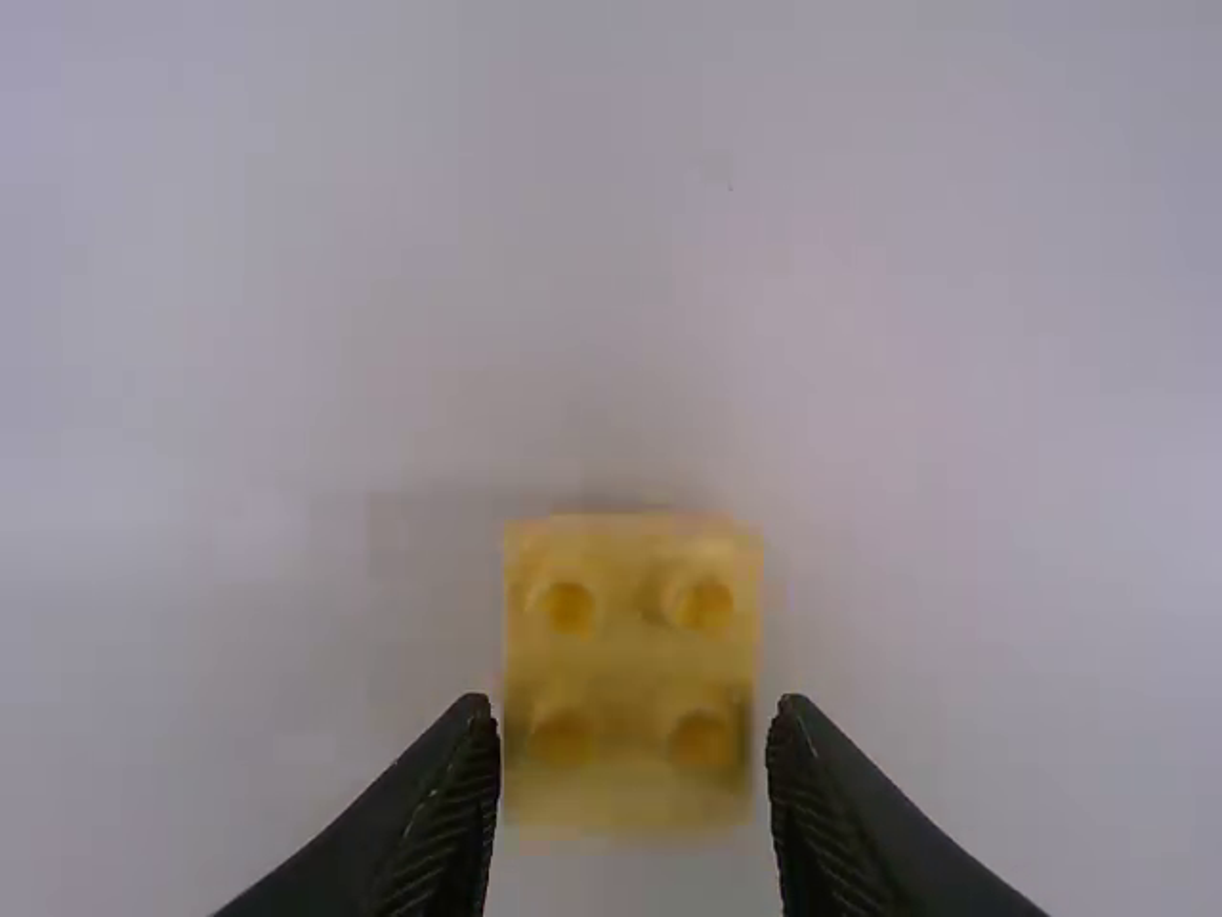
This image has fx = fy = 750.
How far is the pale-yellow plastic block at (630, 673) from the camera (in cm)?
9.6
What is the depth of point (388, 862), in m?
0.057
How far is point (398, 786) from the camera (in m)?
0.068
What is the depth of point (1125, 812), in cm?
12.7
